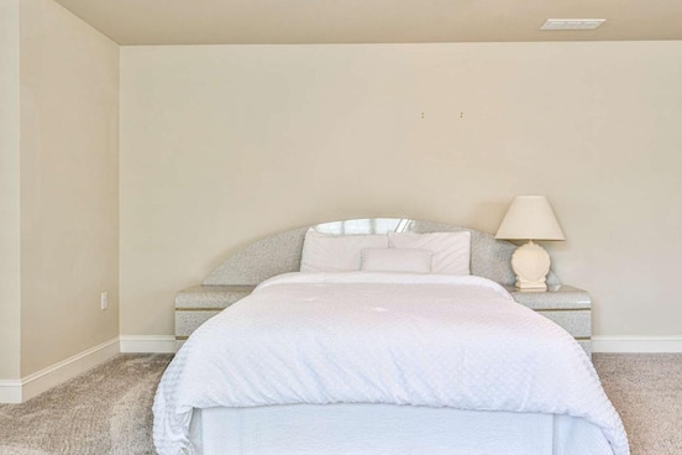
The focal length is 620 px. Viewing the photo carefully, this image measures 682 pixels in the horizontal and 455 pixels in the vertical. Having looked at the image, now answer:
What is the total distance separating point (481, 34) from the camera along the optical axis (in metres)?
4.48

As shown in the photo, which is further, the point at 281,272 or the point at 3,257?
the point at 281,272

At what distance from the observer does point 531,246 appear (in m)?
4.34

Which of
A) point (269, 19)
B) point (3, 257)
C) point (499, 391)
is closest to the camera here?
point (499, 391)

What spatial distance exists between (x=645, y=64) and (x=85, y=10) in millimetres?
4027

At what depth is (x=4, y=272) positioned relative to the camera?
3.52 meters

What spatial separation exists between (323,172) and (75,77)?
183 centimetres

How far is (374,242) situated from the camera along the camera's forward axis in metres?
4.43

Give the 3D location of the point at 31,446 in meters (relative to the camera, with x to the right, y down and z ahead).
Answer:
(-1.38, 0.98, 2.79)

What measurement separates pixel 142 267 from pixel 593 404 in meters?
3.64

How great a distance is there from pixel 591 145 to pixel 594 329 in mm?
1413

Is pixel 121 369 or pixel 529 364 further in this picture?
pixel 121 369

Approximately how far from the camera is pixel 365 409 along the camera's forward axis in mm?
2328

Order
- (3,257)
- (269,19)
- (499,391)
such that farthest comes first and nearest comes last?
(269,19)
(3,257)
(499,391)

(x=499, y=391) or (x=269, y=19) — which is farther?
(x=269, y=19)

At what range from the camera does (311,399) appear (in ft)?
7.45

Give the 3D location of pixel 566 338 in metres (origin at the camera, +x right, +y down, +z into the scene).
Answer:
(0.85, 0.42, 2.30)

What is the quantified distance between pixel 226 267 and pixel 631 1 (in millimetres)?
3276

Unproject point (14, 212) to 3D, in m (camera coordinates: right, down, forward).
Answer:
(-1.84, -0.09, 3.52)

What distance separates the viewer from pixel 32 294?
3.64 metres

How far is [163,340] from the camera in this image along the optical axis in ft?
15.8

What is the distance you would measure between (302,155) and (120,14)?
1.57 meters

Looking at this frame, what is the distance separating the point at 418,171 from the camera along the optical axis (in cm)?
475
